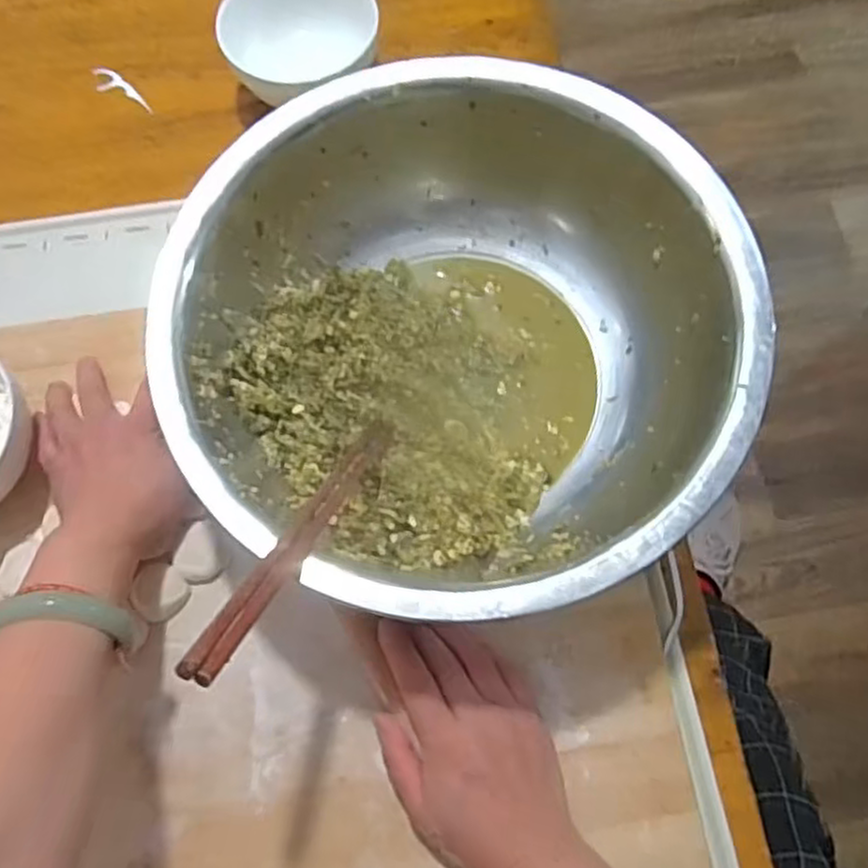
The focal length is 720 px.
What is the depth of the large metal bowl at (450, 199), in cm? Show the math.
Edge pixels: (143, 343), (776, 343)
Physical span: about 40.1 cm
Span in pixels = 776 - 143 = 633 px
Distance from the camera = focal length * physical span / span in pixels = 720 * 40.1 / 633 = 45.6 cm
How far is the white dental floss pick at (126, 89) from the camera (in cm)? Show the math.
Edge pixels: (94, 70), (152, 112)
Physical span: about 6.3 cm
Span in pixels = sqrt((152 - 94)^2 + (112 - 70)^2) = 72 px
Distance from the camera = focal length * physical span / span in pixels = 720 * 6.3 / 72 = 63.0 cm
